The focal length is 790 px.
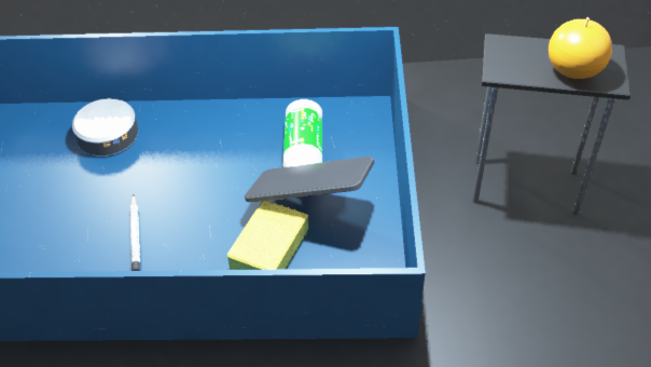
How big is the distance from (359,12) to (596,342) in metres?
1.802

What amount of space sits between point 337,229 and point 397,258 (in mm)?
83

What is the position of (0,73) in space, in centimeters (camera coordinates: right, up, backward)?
(-46.0, 15.5, -110.4)

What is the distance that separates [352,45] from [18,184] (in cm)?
48.2

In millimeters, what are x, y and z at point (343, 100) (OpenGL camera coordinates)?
(25, 118, -1133)

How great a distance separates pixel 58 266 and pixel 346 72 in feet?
1.510

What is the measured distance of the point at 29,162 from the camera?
3.493 ft

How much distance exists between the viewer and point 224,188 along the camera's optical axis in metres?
1.026

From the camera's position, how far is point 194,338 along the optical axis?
879 mm

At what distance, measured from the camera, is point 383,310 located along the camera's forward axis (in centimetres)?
83.7

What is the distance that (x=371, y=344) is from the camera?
34.34 inches

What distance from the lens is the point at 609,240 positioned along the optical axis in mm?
961

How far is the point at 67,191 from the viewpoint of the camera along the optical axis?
1028mm

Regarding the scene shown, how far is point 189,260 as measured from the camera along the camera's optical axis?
37.37 inches
